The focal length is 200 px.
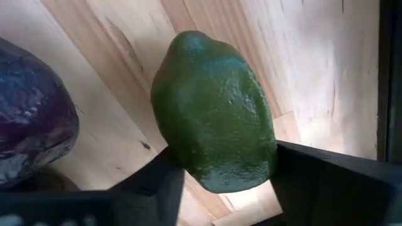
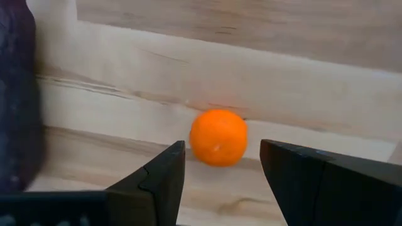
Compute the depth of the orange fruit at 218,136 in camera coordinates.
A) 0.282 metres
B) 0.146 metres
B
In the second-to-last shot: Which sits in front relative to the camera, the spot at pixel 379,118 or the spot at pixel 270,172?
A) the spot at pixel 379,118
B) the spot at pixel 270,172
B
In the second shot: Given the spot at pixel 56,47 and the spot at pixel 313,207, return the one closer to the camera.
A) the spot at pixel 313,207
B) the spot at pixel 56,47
A
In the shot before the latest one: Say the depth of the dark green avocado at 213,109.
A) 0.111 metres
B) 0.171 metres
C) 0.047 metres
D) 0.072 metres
D
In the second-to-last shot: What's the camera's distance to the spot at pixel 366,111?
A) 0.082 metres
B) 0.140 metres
B
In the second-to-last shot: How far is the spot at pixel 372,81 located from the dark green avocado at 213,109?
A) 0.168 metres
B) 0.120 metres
B
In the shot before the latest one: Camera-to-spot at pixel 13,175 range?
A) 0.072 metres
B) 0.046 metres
A
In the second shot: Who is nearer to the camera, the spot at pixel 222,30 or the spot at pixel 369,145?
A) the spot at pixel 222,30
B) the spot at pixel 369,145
A
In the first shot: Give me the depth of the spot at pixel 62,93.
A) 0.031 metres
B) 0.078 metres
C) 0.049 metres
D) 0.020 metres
B
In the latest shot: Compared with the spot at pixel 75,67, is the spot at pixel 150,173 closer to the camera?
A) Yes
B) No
A
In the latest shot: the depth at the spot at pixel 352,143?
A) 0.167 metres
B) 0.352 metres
A
